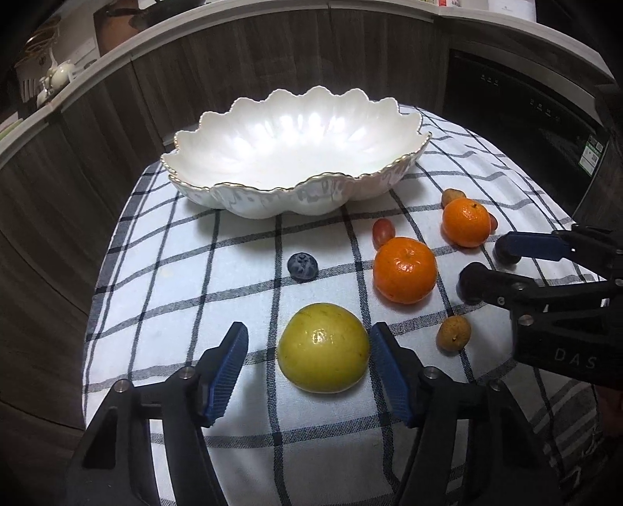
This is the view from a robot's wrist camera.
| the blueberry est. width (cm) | 2 |
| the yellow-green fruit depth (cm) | 10 |
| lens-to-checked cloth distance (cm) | 18 |
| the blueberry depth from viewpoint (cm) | 17 |
